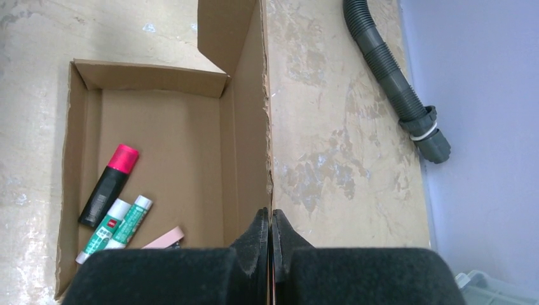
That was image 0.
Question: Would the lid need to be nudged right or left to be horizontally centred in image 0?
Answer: Right.

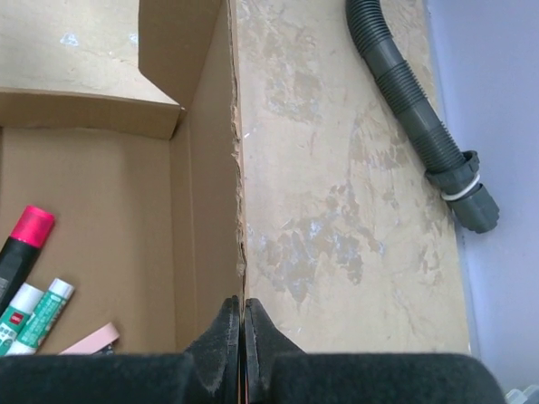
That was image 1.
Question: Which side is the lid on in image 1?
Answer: Left.

